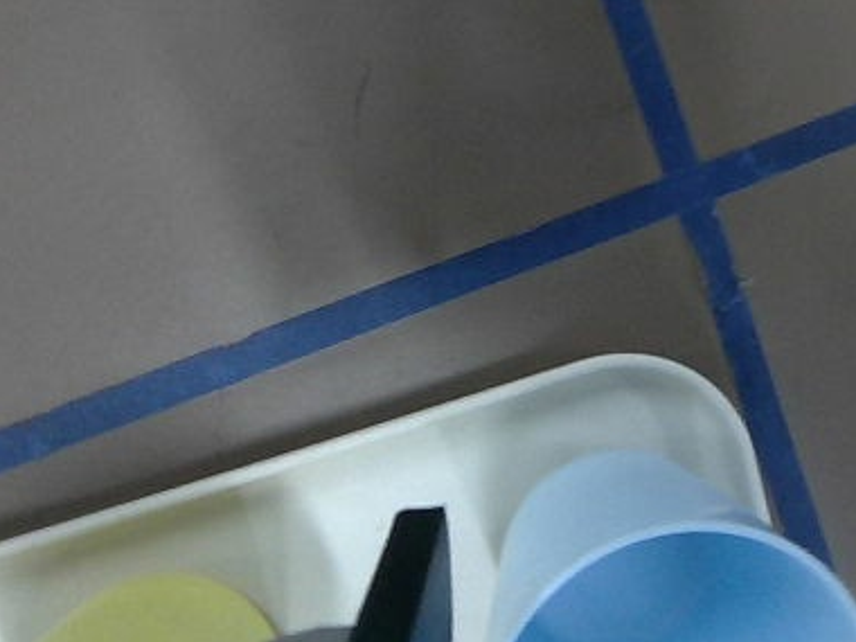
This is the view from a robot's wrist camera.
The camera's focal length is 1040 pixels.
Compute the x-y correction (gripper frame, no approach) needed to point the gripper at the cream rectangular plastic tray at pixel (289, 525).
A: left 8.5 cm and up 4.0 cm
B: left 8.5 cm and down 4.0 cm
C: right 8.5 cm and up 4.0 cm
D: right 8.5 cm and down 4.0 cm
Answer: B
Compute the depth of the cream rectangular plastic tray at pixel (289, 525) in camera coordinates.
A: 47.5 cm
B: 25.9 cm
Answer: B
